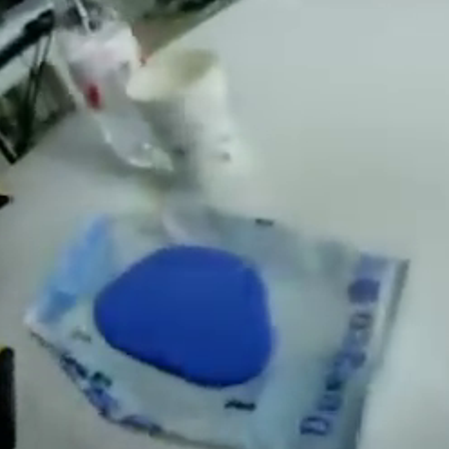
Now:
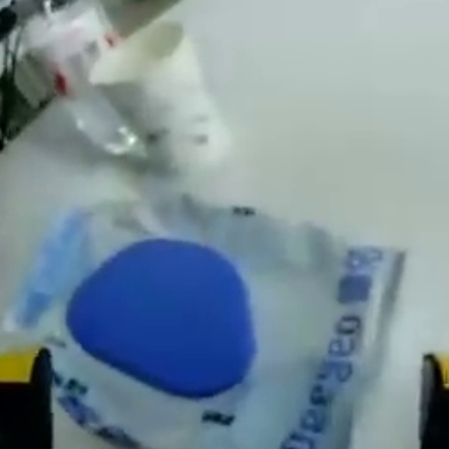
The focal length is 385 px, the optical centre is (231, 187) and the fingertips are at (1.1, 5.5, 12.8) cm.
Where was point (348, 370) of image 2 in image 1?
[360, 360]
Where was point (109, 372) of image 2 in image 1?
[135, 364]
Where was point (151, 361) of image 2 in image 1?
[176, 355]
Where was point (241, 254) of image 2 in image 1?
[262, 260]
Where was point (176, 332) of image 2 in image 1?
[201, 328]
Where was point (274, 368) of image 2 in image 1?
[292, 360]
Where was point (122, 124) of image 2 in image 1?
[150, 139]
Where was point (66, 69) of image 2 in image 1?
[101, 84]
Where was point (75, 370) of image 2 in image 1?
[100, 363]
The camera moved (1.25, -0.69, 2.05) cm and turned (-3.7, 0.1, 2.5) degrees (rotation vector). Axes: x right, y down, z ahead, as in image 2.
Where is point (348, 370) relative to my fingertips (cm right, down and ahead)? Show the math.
Match in image 1: (360, 360)
Lens distortion: large, but it has little effect on this depth
Without the rotation = (360, 360) rotated by (3.7, -0.1, -2.5) degrees = (363, 325)
Shift in y = 325 - 370 = -45 px
Pixels from centre = 325 - 187 = 138 px
Depth = (focal length × move down - pixels from centre × move ahead) / shift = (385 × (-0.69) - 138 × 2.05) / (-45) = (-265.65 - 282.9) / (-45) = -548.55 / (-45) = 12.2 cm
Right of the camera ≈ 4.2 cm
Down from the camera ≈ 6.5 cm
From the fingertips = (right, down, depth) - fingertips = (4.2, 6.5, 12.2) - (1.1, 5.5, 12.8) = (3.1, 1.0, -0.6) cm
Is that point where the fingertips would close? maybe
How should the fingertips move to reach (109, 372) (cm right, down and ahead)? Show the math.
Match in image 1: (135, 364)
Lens distortion: too large to triangulate
Estimated depth ≈ 16.4 cm
Right of the camera ≈ -5.9 cm
Down from the camera ≈ 8.9 cm
From the fingertips = (right, down, depth) - fingertips = (-5.9, 8.9, 16.4) - (1.1, 5.5, 12.8) = (-7.0, 3.4, 3.6) cm
Is that point where the fingertips would close? no
